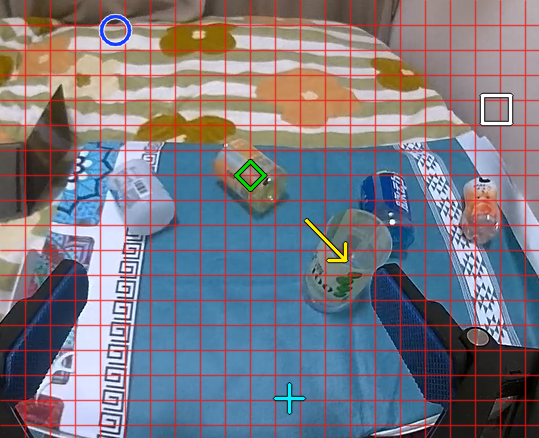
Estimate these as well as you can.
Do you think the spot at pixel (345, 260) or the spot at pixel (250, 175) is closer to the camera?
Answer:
The spot at pixel (345, 260).
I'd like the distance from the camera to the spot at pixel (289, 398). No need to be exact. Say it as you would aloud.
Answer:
Twenty-nine centimetres.
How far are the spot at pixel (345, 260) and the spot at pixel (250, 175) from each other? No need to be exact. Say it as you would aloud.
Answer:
Sixteen centimetres.
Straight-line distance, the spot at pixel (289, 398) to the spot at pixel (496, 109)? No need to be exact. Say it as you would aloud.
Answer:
One hundred six centimetres.
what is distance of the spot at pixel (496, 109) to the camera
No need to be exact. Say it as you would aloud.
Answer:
Eighty-eight centimetres.
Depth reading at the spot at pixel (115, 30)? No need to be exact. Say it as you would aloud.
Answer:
Ninety-nine centimetres.
